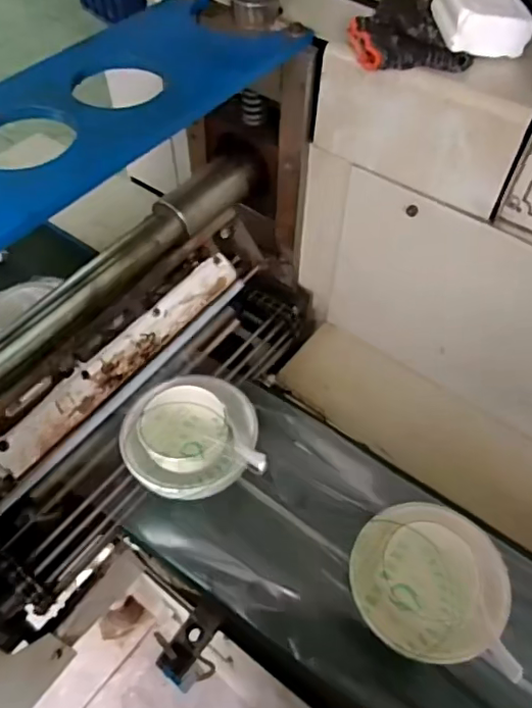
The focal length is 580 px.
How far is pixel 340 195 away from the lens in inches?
22.08

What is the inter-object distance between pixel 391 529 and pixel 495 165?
0.29 metres

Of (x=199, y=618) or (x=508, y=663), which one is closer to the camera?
(x=508, y=663)

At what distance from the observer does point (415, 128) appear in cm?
46.8

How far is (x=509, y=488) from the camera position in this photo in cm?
58.3

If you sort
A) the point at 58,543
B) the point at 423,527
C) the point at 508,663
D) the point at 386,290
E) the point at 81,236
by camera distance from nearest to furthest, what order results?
the point at 508,663 → the point at 423,527 → the point at 58,543 → the point at 386,290 → the point at 81,236

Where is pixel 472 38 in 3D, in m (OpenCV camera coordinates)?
(0.154, -0.236, 0.434)

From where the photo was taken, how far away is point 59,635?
587 mm

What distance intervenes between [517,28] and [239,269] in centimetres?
32.0

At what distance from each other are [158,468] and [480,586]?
265 millimetres

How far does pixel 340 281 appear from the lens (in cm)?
64.5

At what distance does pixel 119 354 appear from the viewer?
0.51 meters

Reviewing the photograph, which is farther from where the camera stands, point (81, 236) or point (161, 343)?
point (81, 236)

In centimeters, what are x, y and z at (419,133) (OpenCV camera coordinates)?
(12.4, -17.9, 46.9)

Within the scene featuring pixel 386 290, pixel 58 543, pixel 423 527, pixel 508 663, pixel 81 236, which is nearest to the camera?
pixel 508 663

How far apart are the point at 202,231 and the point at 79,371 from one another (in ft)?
0.59

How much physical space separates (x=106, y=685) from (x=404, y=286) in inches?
41.42

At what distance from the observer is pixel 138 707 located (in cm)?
115.3

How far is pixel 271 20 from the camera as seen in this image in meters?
0.49

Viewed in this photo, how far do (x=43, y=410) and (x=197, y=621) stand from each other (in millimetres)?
232

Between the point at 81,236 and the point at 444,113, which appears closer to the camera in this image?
the point at 444,113

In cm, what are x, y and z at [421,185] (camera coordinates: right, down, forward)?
(13.3, -14.5, 49.9)

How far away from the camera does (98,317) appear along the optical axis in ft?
1.65
